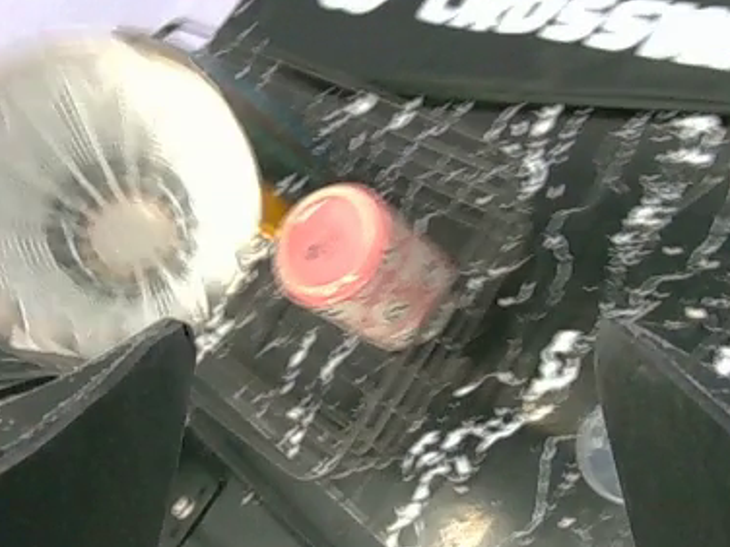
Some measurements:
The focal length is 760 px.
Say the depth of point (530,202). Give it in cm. Somewhere near 59.5 cm.
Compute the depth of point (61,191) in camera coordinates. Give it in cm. Depth: 16.4 cm.
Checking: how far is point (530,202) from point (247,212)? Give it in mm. My estimate is 458 mm.
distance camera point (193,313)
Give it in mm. Close to 167 mm.
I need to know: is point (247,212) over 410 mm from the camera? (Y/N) N
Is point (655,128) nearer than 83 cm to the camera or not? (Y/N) Y
